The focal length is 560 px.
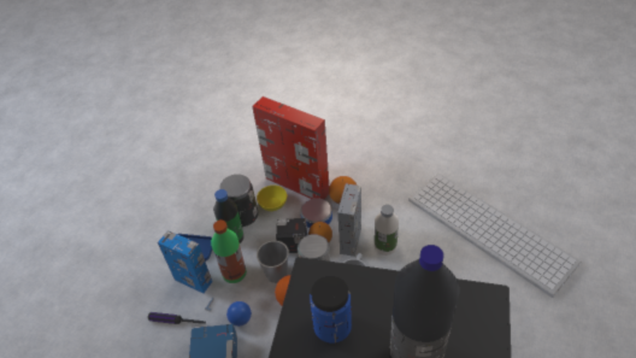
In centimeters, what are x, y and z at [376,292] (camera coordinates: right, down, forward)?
(10.9, 20.8, 103.1)

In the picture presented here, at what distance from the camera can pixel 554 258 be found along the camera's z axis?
4.447 ft

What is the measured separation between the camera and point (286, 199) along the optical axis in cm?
151.0

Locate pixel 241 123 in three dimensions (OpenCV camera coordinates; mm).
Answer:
(-241, -177, 1779)

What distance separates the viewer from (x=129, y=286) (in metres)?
1.399

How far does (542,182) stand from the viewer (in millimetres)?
1540

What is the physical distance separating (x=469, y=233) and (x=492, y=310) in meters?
0.446

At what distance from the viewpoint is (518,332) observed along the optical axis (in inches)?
49.34

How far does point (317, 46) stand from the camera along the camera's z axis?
2037 millimetres

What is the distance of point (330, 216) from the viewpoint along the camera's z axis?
147.1cm

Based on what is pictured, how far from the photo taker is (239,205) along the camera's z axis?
142.7 cm

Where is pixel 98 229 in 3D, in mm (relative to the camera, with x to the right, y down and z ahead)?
(-594, 136, 1526)

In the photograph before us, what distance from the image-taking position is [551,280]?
1316 millimetres
